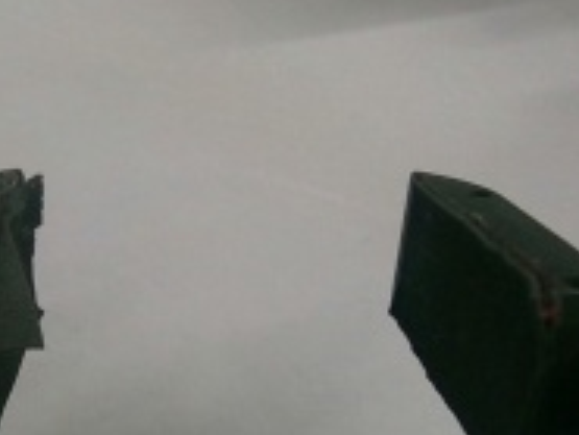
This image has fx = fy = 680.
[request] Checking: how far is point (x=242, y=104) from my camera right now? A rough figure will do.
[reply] around 23 cm
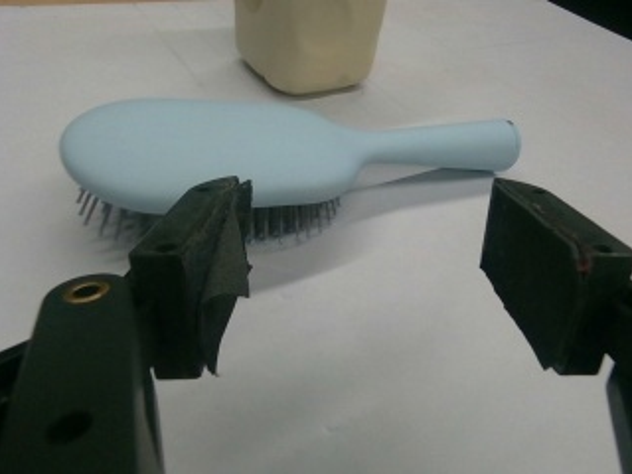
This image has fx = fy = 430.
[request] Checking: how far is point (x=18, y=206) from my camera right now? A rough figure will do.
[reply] around 19 cm
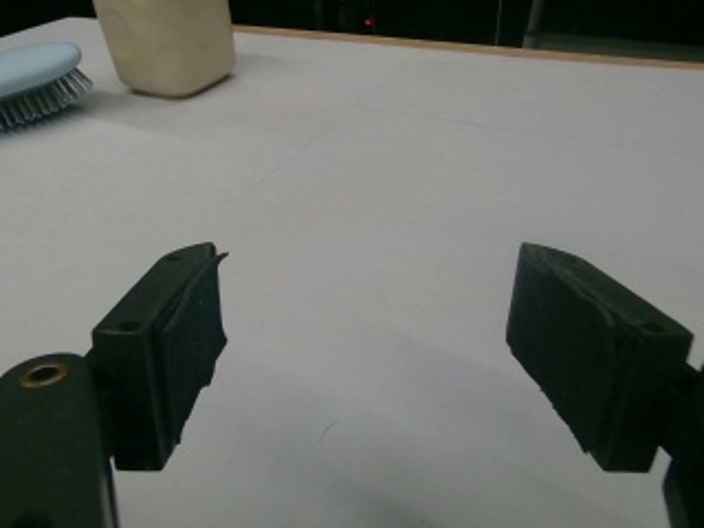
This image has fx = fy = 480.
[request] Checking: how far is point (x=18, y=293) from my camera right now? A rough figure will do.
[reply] around 20 cm
